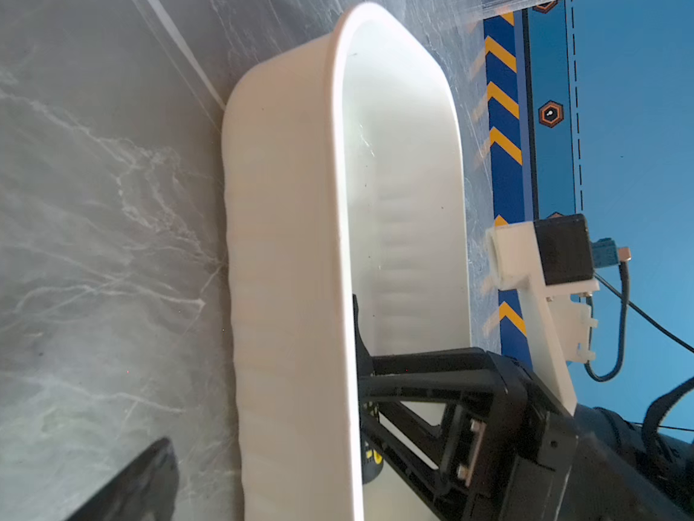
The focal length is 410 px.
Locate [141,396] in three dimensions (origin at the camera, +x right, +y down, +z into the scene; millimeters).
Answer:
(-67, 41, 144)

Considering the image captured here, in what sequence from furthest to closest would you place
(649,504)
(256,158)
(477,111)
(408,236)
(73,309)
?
1. (477,111)
2. (408,236)
3. (256,158)
4. (73,309)
5. (649,504)

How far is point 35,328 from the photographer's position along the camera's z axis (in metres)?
0.118

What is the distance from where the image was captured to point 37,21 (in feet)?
0.381

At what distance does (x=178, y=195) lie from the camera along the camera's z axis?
0.510 ft

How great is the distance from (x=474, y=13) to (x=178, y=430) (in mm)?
707

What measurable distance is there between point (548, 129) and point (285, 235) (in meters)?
0.732

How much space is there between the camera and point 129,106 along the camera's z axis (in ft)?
0.455

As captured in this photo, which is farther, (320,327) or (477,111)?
(477,111)

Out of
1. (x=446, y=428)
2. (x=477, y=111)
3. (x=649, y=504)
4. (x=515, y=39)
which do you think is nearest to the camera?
(x=649, y=504)

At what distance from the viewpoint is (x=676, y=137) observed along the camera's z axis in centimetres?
61.4

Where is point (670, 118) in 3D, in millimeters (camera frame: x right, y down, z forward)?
(534, -219, 613)

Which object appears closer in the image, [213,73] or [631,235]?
[213,73]

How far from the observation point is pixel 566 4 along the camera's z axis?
672 millimetres

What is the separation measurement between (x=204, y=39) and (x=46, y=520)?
15.6 centimetres

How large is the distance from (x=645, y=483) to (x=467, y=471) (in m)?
0.123

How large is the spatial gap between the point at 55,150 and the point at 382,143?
7.57 inches

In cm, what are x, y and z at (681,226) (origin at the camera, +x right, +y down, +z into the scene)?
(55.7, -5.3, 62.9)

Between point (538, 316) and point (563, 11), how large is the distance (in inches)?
28.39

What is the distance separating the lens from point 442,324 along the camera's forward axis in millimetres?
276

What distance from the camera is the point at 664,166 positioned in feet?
2.059

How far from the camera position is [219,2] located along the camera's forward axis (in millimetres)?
171

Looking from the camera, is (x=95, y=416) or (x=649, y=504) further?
(x=95, y=416)
